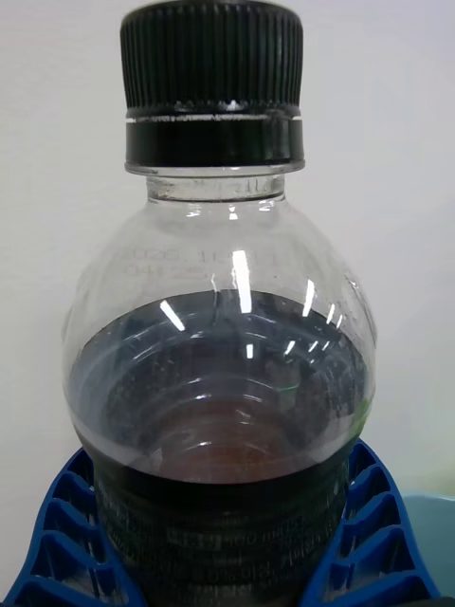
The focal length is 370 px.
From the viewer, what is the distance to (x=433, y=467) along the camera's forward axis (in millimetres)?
310

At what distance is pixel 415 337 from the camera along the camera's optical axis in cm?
26.1

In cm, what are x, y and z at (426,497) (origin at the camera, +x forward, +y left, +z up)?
(28.9, -15.7, -15.1)

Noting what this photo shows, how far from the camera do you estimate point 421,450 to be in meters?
0.30

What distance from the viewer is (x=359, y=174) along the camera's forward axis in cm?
21.8

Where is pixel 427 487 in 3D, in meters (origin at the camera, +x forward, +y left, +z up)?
(0.315, -0.172, -0.156)

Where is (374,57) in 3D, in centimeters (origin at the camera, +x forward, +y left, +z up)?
(20.7, -8.4, 14.0)

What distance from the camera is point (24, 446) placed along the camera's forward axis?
20.1cm

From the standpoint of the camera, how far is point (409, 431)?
0.29 meters

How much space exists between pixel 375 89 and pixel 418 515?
12.04 inches

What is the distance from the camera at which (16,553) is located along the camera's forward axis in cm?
21.6

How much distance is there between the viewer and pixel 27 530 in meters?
0.21

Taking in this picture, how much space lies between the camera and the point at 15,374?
0.639 feet
